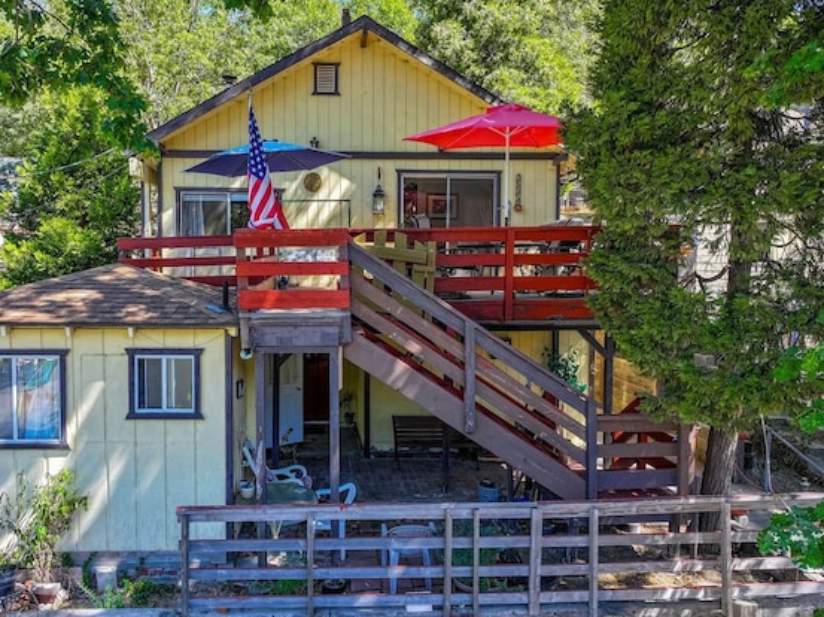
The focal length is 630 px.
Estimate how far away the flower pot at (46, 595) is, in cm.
619.1
